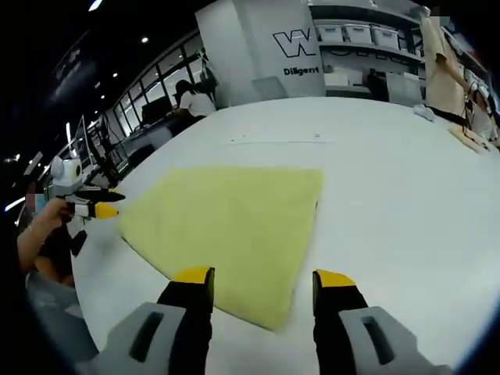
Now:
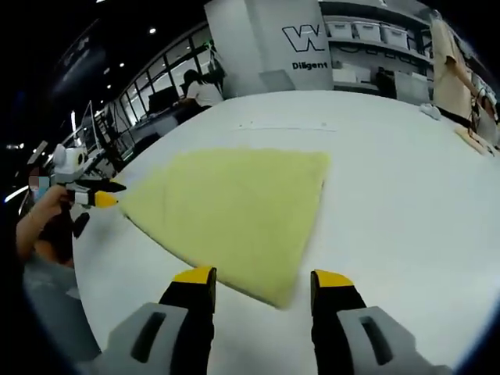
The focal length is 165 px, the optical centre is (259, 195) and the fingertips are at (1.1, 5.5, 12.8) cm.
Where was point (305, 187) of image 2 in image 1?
[300, 208]
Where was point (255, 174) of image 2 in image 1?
[249, 194]
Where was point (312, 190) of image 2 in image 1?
[307, 209]
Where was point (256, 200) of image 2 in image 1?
[250, 221]
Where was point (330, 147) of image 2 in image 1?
[325, 158]
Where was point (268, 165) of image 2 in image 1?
[261, 183]
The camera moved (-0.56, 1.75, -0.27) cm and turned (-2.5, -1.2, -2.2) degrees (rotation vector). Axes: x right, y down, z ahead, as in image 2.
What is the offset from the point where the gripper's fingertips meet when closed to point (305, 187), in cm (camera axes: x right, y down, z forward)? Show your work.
Same point in image 1: (300, 208)
Lens distortion: small
Corrected for the turn = (300, 208) rotated by (2.5, 1.2, 2.2) degrees = (303, 202)
Parallax in y = 202 - 187 = 15 px
Pixels from centre = 202 - 195 = 7 px
Depth = (focal length · move down - pixels from centre · move ahead) / parallax = (165 · 1.75 - 7 · (-0.27)) / 15 = (288.75 - (-1.89)) / 15 = 290.64 / 15 = 19.4 cm
Right of the camera ≈ 5.6 cm
Down from the camera ≈ -1.0 cm
From the fingertips = (right, down, depth) - fingertips = (5.6, -1.0, 19.4) - (1.1, 5.5, 12.8) = (4.5, -6.5, 6.6) cm
If I closed now, would that point be between the fingertips? no
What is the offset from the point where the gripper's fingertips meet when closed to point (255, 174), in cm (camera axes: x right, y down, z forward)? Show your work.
Same point in image 1: (249, 194)
Lens distortion: small
Corrected for the turn = (249, 194) rotated by (2.5, 1.2, 2.2) degrees = (253, 186)
Parallax in y = 186 - 174 = 12 px
Pixels from centre = 186 - 195 = -9 px
Depth = (focal length · move down - pixels from centre · move ahead) / parallax = (165 · 1.75 - (-9) · (-0.27)) / 12 = (288.75 - 2.43) / 12 = 286.32 / 12 = 23.9 cm
Right of the camera = (x - centre x) · depth / focal length = (255 - 259) · 23.9 / 165 = -0.6 cm
Down from the camera = (y - centre y) · depth / focal length = (174 - 195) · 23.9 / 165 = -3.0 cm
From the fingertips = (right, down, depth) - fingertips = (-0.6, -3.0, 23.9) - (1.1, 5.5, 12.8) = (-1.7, -8.5, 11.1) cm
If I closed now, would that point be between the fingertips? no
